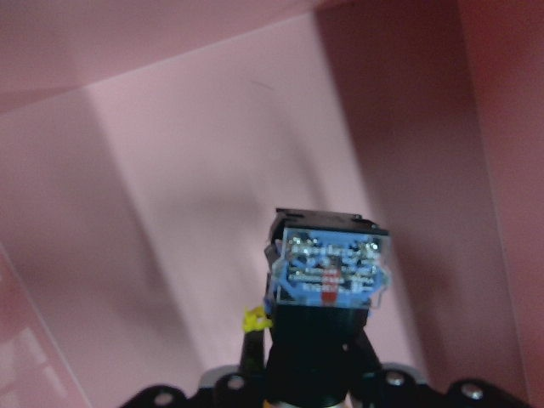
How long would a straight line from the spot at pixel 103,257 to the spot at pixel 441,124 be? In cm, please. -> 16 cm.
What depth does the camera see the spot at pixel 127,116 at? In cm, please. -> 15 cm.
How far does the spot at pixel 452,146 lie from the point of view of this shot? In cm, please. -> 17 cm.
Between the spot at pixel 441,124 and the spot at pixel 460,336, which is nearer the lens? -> The spot at pixel 441,124.
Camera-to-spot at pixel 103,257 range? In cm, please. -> 17 cm.
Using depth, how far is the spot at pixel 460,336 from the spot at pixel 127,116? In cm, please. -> 19 cm.
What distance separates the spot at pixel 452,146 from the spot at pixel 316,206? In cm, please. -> 7 cm.
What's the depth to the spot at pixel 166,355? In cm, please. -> 18 cm.
